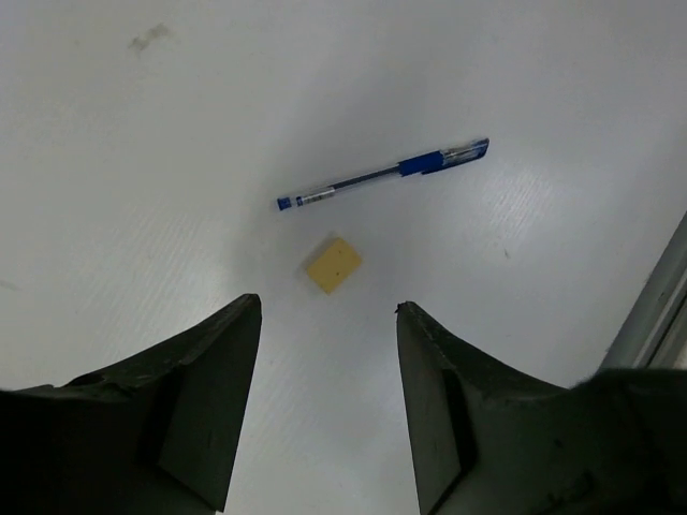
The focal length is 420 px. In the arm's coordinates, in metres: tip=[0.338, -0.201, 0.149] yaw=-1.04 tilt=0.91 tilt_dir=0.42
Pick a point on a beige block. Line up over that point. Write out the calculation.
Beige block: at (339, 260)
Where the gripper would land: (307, 289)
Offset right in the picture ≈ 0.020 m
Offset up in the picture ≈ 0.020 m
Picture right, in the arm's axes = (cos(yaw), sin(yaw)) = (cos(-1.04), sin(-1.04)) = (0.506, -0.862)
Picture up, in the arm's axes = (-sin(yaw), cos(yaw)) = (0.862, 0.506)
Move = offset right × picture right + offset up × picture up = 0.020 × (0.506, -0.862) + 0.020 × (0.862, 0.506) = (0.027, -0.007) m
Goal = tip + move = (0.338, -0.201) + (0.027, -0.007) = (0.365, -0.208) m
Length of the move = √(0.027² + (-0.007)²) = 0.028 m
Lined up before the move (within 0.02 m)? 0.028 ≥ 0.02, so no
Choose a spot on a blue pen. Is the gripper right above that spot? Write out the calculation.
Blue pen: at (435, 161)
Where the gripper would land: (307, 289)
Offset right in the picture ≈ 0.084 m
Offset up in the picture ≈ 0.086 m
Picture right, in the arm's axes = (cos(yaw), sin(yaw)) = (cos(-1.04), sin(-1.04)) = (0.506, -0.862)
Picture up, in the arm's axes = (-sin(yaw), cos(yaw)) = (0.862, 0.506)
Move = offset right × picture right + offset up × picture up = 0.084 × (0.506, -0.862) + 0.086 × (0.862, 0.506) = (0.117, -0.029) m
Goal = tip + move = (0.338, -0.201) + (0.117, -0.029) = (0.455, -0.230) m
Length of the move = √(0.117² + (-0.029)²) = 0.121 m
Lined up (within 0.02 m)? 0.121 ≥ 0.02, so no
